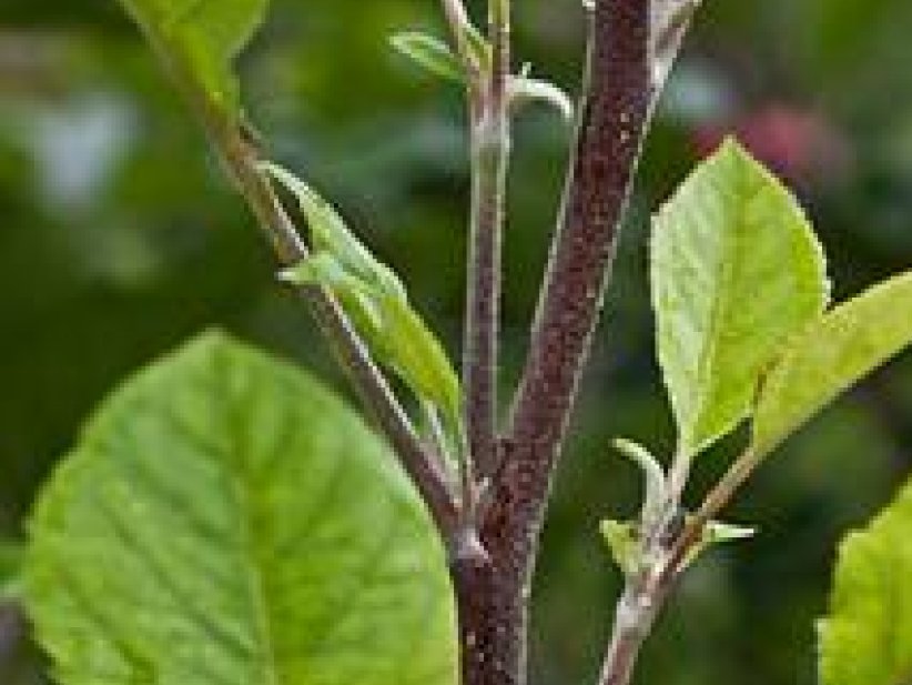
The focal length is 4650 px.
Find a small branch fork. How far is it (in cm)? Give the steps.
Pixel: (332, 318)
Edge pixels: (201, 99), (453, 525)
Size in the image = √((453 − 201)² + (525 − 99)²) = 495 px
Actual size ≈ 5.6 cm
Depth = focal length × actual size / size in the image = 4650 × 5.6 / 495 = 52.6 cm
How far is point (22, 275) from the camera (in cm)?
105.0
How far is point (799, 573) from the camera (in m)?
1.190
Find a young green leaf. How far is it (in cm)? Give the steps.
Pixel: (729, 290)
Edge pixels: (699, 451), (748, 155)
Size in the image = √((748 − 699)² + (451 − 155)²) = 300 px
Actual size ≈ 3.5 cm
Depth = focal length × actual size / size in the image = 4650 × 3.5 / 300 = 54.2 cm
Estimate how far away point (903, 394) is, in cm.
119.6
